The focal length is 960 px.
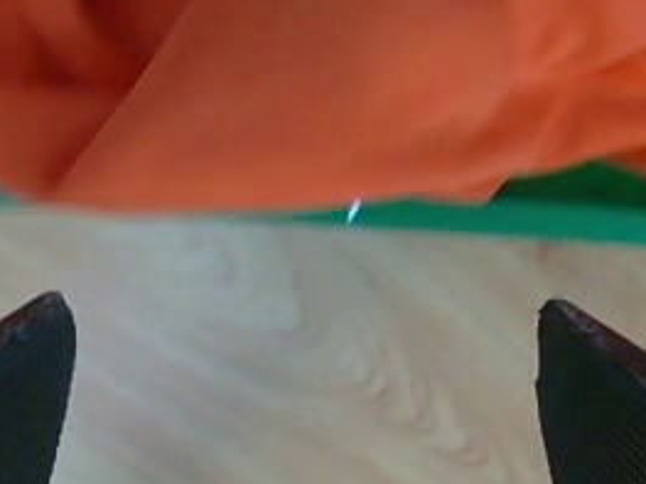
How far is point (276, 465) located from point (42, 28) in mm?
220

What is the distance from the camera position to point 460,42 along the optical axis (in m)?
0.195

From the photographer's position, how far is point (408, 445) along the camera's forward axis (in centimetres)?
36.7

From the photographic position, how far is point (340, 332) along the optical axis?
1.120ft

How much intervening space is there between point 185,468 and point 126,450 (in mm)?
23

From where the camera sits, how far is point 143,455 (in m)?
0.336

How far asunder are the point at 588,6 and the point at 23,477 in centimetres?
14.9

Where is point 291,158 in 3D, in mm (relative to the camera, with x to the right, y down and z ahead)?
(-6, -16, 185)

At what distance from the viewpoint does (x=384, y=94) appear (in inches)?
7.49

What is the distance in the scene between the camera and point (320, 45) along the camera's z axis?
0.571 feet

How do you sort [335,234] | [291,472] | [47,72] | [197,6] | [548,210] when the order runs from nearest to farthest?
[197,6]
[47,72]
[548,210]
[335,234]
[291,472]

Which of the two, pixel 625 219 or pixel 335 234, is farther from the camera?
pixel 335 234

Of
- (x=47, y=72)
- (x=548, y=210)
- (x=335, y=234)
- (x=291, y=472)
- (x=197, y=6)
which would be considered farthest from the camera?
(x=291, y=472)

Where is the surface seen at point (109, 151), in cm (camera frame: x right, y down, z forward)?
(-3.7, -1.6, 16.4)

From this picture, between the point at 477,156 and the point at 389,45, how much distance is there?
0.051 m

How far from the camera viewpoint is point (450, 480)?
0.379 meters

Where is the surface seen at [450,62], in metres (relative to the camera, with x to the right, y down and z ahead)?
(0.026, -0.037, 0.197)

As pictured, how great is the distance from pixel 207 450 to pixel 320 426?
0.137ft

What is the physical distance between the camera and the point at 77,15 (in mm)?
167

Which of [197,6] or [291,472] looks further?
[291,472]

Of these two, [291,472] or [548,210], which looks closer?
[548,210]

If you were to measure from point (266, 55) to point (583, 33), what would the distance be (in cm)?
8.1

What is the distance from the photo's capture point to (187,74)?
163mm
